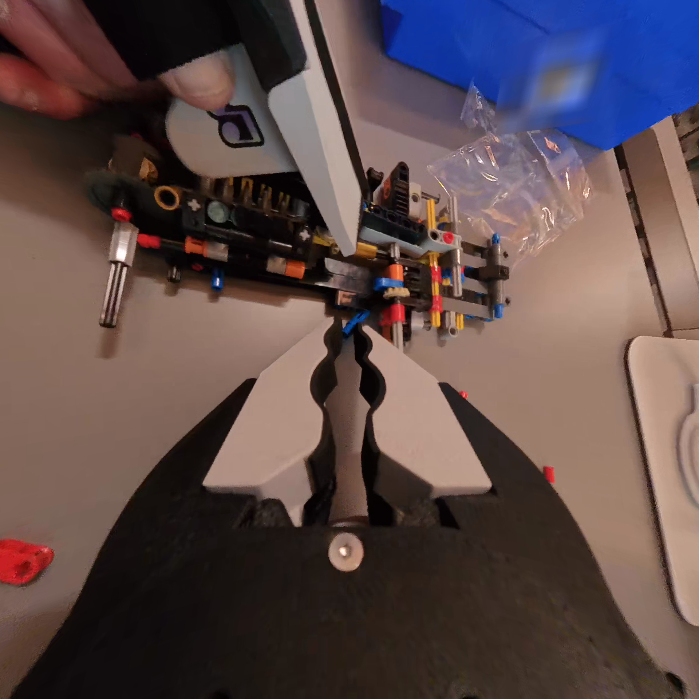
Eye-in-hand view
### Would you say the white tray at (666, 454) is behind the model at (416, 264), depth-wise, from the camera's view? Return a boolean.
True

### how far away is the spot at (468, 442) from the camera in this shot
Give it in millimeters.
I'd estimate 74 millimeters.

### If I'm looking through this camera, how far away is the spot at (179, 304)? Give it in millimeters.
128 millimeters, roughly.

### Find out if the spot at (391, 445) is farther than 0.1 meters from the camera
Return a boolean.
False

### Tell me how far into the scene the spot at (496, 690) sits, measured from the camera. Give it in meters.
0.037 meters or so.

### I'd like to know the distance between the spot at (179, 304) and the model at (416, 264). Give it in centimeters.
I get 11.1 centimeters.

